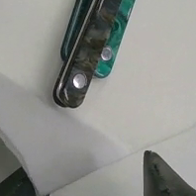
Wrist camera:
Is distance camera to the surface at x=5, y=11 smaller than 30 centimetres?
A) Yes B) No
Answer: A
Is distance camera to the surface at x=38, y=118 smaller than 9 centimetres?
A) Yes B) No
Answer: B
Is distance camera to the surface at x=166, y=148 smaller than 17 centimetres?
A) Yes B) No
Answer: B
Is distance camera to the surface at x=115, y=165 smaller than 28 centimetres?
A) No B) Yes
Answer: B
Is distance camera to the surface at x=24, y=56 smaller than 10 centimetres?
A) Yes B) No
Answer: B
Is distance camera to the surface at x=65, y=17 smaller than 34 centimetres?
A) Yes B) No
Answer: A
